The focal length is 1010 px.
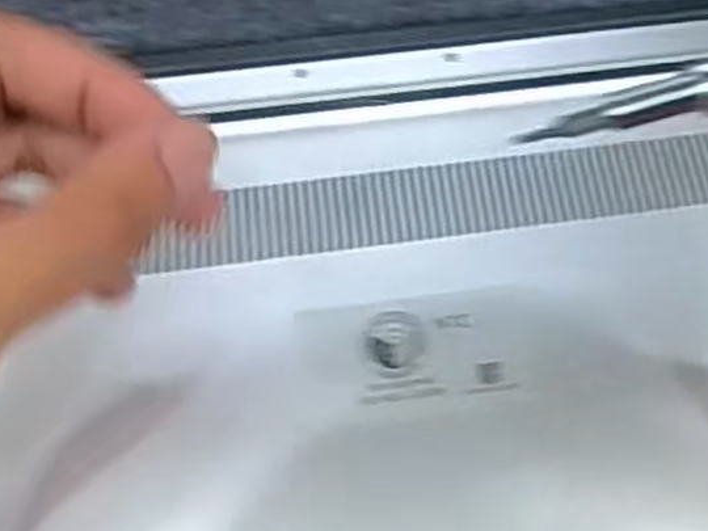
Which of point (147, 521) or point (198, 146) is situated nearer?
point (198, 146)

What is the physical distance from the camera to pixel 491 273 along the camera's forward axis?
30.3cm

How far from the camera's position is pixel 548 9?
356 millimetres

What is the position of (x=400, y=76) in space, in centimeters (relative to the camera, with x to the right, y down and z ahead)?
(1.5, -6.2, 33.2)

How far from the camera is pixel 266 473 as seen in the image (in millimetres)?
285

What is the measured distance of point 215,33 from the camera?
0.36m

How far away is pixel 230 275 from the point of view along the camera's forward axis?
30.4 centimetres

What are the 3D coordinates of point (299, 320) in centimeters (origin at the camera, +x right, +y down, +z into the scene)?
(-1.5, 1.6, 29.8)

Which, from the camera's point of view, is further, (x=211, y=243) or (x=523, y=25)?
(x=523, y=25)

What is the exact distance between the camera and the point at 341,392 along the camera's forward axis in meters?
0.29

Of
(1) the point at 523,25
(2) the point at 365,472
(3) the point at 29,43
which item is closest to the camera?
(3) the point at 29,43

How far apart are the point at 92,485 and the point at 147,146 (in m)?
0.12

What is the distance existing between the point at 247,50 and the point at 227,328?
0.360ft

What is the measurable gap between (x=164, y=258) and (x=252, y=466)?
0.07m

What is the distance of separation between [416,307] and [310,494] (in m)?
0.06

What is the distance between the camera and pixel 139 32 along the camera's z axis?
1.184ft

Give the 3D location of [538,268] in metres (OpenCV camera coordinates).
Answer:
(0.055, 0.001, 0.302)

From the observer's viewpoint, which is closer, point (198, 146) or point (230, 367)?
point (198, 146)

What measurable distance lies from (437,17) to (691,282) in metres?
0.13

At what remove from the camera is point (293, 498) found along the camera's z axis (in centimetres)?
28.2

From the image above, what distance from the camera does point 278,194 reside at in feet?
1.03

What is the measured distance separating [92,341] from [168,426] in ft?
0.11

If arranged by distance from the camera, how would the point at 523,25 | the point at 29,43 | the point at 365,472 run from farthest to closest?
the point at 523,25 > the point at 365,472 > the point at 29,43
